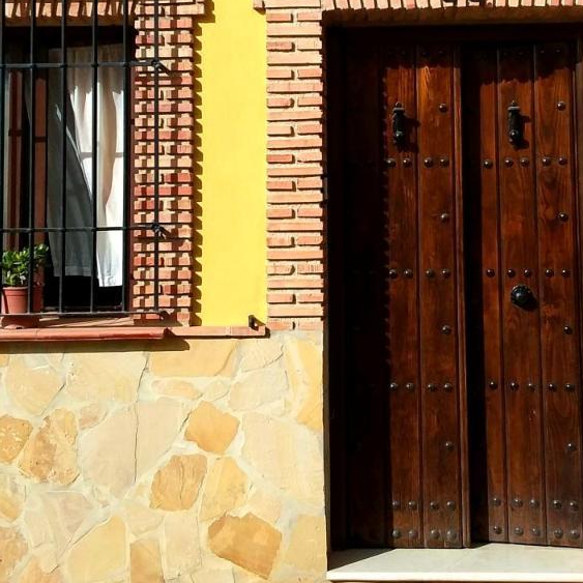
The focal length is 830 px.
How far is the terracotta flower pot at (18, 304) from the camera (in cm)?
363.7
